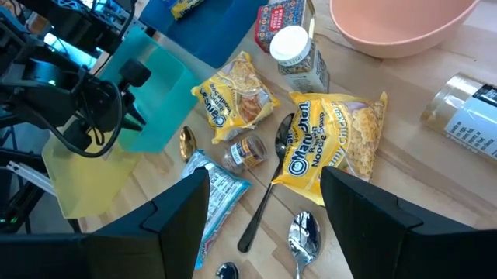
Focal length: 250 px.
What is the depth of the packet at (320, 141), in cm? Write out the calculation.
True size ≈ 9.9 cm
Opposite edges: (289, 135), (375, 153)
Apparent size = √((375 − 289)² + (153 − 135)²) = 88 px
Distance = focal length × true size / apparent size = 250 × 9.9 / 88 = 28.1 cm
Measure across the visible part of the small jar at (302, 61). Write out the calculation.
True size ≈ 5.4 cm
Opposite edges: (279, 72), (320, 53)
Apparent size = √((320 − 279)² + (72 − 53)²) = 45 px
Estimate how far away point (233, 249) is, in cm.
35.9
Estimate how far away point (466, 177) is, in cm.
25.2
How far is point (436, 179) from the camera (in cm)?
26.4
